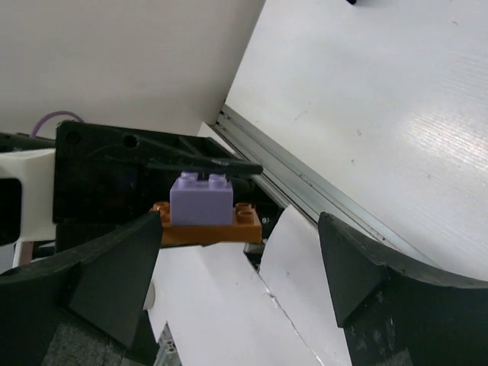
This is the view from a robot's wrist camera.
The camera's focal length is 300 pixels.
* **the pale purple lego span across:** 33 mm
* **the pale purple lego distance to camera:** 157 mm
